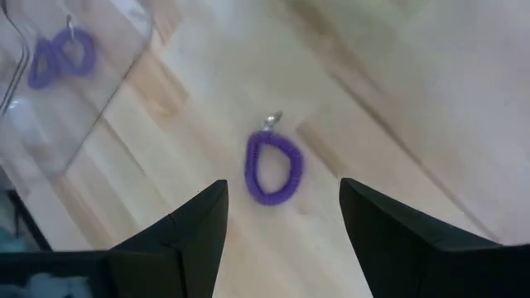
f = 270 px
breadth of the purple spring keychain at x=263, y=136 (inches)	2
the purple spring keychain at x=263, y=136 z distance from camera (inches)	8
